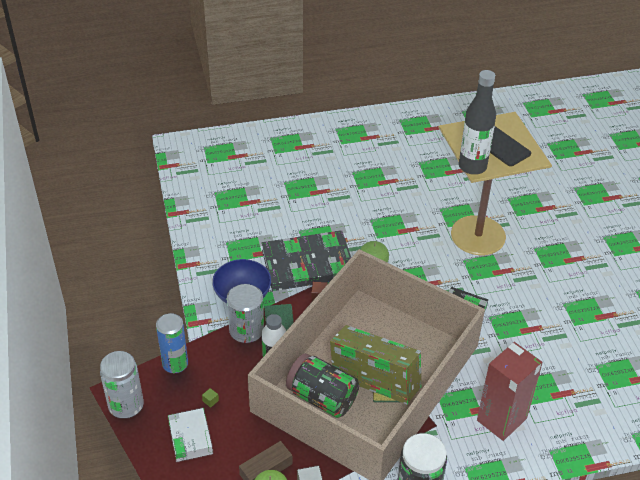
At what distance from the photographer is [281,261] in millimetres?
2257

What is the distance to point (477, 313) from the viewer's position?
203.2 centimetres

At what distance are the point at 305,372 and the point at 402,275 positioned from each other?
1.009 ft

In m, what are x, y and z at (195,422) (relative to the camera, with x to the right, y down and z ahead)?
(-0.240, 0.352, 1.952)

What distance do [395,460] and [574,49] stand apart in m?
2.485

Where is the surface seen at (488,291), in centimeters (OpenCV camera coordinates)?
(37.3, 11.4, 223.6)

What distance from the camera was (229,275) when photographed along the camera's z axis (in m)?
2.237

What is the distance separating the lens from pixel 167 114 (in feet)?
11.904

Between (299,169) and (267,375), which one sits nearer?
(267,375)

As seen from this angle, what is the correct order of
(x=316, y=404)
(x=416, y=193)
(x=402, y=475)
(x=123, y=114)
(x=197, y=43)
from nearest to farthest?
(x=402, y=475) → (x=316, y=404) → (x=416, y=193) → (x=123, y=114) → (x=197, y=43)

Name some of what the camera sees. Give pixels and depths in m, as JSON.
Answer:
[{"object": "jar", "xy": [422, 458], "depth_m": 1.791}, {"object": "box", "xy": [508, 390], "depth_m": 1.862}]

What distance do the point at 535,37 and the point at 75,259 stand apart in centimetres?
202.1

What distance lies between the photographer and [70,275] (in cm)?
307.9

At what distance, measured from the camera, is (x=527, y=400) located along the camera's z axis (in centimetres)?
193.3

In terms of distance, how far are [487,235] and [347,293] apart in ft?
1.280

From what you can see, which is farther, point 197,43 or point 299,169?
point 197,43

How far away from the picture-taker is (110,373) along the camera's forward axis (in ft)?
6.229

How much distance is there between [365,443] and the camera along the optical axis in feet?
5.987
